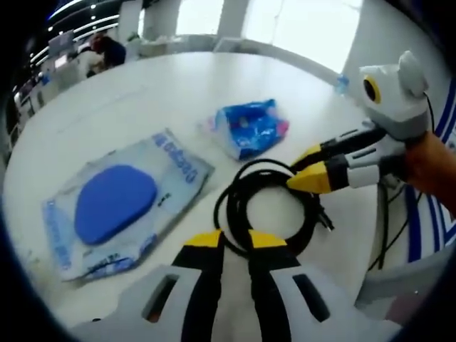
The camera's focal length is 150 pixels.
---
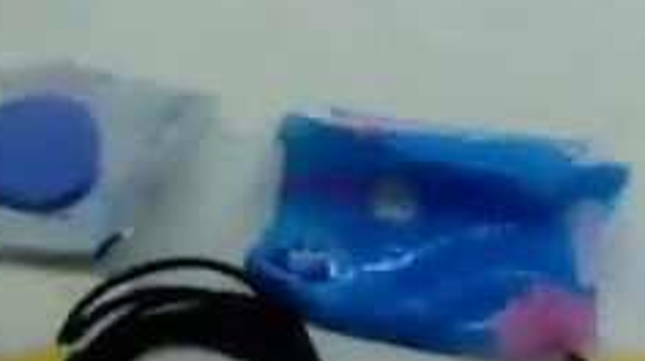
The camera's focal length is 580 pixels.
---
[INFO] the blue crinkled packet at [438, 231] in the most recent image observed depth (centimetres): 21.2
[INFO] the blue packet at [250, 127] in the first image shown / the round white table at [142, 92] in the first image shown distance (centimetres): 28.9
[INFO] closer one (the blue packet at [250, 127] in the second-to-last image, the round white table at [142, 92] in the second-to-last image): blue packet
